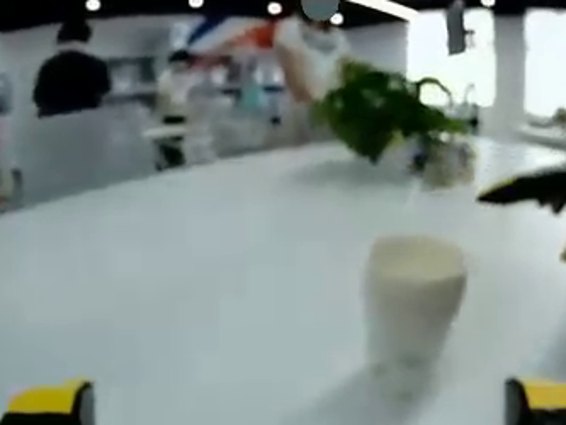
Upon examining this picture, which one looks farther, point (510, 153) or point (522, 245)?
point (510, 153)

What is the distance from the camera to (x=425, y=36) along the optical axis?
5.37m

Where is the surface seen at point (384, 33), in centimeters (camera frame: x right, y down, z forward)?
(184.3, -330.9, 590.4)

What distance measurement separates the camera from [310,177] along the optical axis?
3.195ft

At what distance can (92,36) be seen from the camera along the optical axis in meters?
4.00

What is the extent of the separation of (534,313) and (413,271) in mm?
233

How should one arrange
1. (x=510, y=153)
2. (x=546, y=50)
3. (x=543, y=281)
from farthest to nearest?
(x=546, y=50)
(x=510, y=153)
(x=543, y=281)

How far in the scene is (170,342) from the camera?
333 mm

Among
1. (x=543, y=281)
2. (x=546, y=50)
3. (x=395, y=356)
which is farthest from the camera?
(x=546, y=50)

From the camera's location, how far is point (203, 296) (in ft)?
1.37

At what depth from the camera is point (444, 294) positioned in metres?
0.21

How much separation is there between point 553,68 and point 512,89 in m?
0.79

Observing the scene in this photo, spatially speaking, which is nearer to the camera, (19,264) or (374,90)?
(19,264)

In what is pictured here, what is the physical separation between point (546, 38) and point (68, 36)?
22.049 ft

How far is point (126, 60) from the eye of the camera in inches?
171.77

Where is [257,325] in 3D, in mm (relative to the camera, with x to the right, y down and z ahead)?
(-26, 115, 359)

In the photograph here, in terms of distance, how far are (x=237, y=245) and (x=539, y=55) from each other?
5.75m

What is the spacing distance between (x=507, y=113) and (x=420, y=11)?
90.24 inches

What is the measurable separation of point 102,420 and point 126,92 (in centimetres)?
502.4

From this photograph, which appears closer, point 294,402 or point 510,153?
point 294,402

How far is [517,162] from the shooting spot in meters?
1.18

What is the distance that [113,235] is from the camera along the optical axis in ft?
2.08

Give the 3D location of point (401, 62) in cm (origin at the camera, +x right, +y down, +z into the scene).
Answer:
(209.3, -269.7, 583.1)
